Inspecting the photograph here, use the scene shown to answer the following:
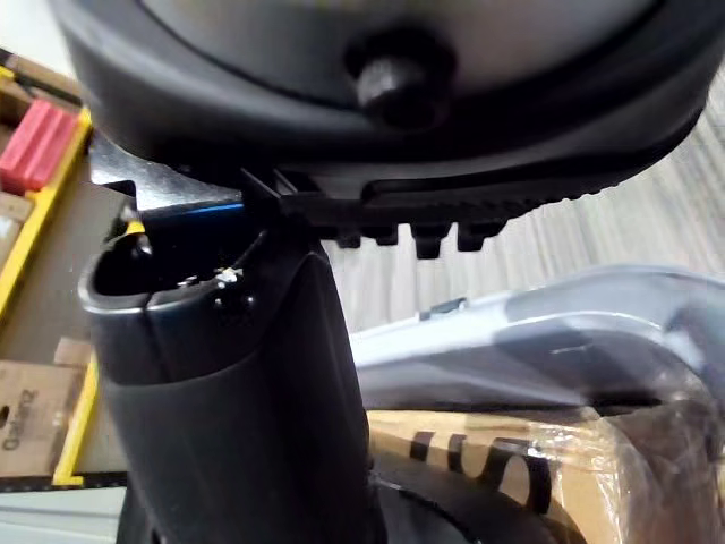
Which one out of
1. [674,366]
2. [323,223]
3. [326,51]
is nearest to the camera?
[326,51]

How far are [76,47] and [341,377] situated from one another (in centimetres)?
7.4

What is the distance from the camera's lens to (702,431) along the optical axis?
0.118m

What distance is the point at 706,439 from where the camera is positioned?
0.119m

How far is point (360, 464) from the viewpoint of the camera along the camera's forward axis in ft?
0.264

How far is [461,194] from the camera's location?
0.075 m

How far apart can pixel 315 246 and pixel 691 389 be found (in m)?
0.138

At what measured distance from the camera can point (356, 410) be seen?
8.0 centimetres

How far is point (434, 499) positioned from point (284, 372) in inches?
3.23

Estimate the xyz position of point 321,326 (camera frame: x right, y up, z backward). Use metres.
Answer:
(-0.010, -0.010, -0.069)

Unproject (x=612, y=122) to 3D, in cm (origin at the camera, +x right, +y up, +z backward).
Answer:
(4.4, 2.8, -6.2)

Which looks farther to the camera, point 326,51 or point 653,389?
point 653,389

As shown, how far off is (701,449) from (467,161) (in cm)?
13.8

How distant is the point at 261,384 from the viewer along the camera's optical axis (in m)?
0.057

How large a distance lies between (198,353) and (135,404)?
0.015 metres

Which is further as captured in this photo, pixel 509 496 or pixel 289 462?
pixel 509 496

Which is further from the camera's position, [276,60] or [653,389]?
[653,389]

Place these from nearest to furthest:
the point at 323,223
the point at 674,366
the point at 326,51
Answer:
1. the point at 326,51
2. the point at 323,223
3. the point at 674,366

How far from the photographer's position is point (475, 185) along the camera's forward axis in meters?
0.072

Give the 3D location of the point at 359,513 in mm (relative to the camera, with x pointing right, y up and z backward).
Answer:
(-2, -55, -80)

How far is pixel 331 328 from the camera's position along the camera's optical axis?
0.073 metres

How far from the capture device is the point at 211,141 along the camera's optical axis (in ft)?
0.195

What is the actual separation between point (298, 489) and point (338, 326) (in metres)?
0.031
